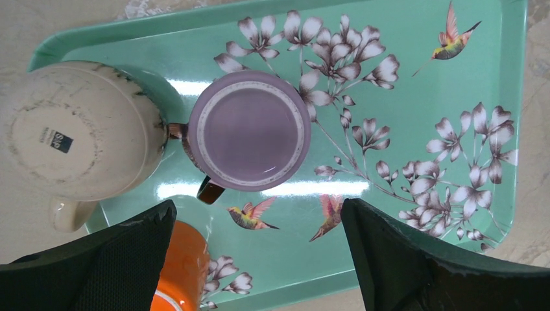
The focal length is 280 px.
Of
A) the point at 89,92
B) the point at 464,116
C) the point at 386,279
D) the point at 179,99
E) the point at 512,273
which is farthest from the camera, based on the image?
the point at 464,116

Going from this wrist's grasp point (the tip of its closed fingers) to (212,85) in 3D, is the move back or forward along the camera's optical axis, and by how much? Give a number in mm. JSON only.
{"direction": "forward", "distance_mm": 28}

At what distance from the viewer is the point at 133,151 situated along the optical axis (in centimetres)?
18.5

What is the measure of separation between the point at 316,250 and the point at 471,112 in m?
0.23

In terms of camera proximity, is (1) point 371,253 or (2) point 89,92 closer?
(1) point 371,253

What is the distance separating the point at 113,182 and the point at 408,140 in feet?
0.90

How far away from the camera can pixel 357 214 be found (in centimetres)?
13.9

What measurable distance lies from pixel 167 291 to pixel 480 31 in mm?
370

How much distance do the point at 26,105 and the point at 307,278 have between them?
297mm

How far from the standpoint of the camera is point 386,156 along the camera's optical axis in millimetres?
295

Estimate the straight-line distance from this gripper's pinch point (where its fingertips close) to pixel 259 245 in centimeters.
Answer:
16.9

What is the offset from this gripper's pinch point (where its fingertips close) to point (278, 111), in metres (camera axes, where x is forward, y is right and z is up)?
(0.033, 0.007, 0.056)

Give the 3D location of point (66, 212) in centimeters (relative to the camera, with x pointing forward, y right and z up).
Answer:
(20.3, -15.7, -4.0)

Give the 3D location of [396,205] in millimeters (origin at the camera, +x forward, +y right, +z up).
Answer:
(312, 132, -53)

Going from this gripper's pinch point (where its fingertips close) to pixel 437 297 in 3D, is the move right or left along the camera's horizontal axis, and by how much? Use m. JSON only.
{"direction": "right", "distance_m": 0.048}

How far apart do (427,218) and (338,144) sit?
0.14 metres

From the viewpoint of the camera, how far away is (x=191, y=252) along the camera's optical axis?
25.7 cm

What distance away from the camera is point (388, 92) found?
277 millimetres

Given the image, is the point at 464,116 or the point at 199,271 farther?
the point at 464,116

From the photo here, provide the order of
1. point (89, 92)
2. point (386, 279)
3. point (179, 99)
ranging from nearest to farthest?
1. point (386, 279)
2. point (89, 92)
3. point (179, 99)

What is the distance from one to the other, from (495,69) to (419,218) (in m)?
0.18

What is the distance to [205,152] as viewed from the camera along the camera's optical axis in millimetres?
182

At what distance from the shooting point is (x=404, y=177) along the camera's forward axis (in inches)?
11.98

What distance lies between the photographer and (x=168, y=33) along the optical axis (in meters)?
0.24

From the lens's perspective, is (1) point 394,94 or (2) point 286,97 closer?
(2) point 286,97

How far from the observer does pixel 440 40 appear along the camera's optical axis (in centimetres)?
27.2

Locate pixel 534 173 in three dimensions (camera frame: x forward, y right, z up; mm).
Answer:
(332, 307, -18)
